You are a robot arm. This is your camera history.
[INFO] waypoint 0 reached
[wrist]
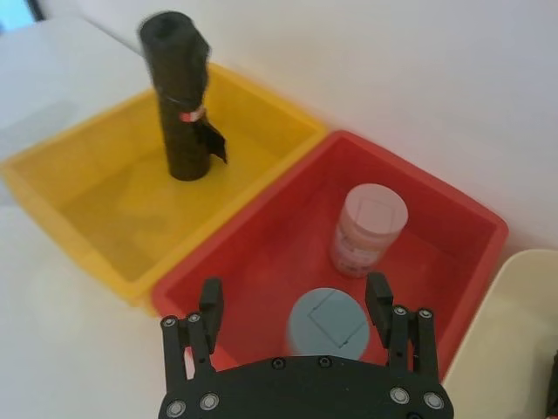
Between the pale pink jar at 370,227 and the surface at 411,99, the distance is 11.8cm.
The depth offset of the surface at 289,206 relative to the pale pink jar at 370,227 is 7.0cm.
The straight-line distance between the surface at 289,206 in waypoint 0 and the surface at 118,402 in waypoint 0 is 20.9cm.
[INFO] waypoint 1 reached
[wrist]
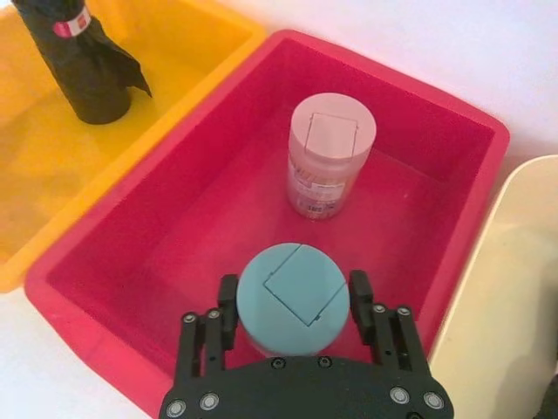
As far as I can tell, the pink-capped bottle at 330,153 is 18.7cm from the camera.
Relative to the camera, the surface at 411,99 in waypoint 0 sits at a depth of 28.6cm.
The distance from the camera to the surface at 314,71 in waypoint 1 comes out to 25.8cm.
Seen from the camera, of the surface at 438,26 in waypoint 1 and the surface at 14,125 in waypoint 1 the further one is the surface at 14,125 in waypoint 1.
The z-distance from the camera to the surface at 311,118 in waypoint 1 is 19.7cm.
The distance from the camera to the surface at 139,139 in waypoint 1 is 20.0cm.
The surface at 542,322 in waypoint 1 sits 22.8cm from the camera.
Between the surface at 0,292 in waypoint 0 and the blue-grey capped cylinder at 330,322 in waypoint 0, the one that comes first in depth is the blue-grey capped cylinder at 330,322 in waypoint 0.
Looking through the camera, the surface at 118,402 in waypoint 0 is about 25.0cm away.
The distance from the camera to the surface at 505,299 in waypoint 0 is 30.7cm.
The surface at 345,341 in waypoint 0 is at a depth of 20.2cm.
